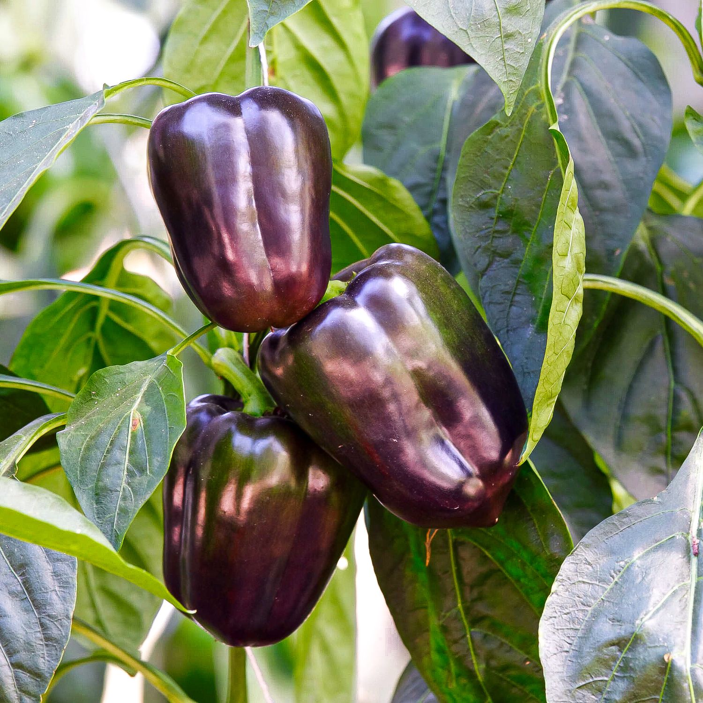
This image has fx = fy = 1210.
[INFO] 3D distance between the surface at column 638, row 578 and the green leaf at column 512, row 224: 12.8 cm
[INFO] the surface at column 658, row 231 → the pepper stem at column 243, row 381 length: 19.7 cm
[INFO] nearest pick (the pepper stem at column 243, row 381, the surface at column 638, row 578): the surface at column 638, row 578
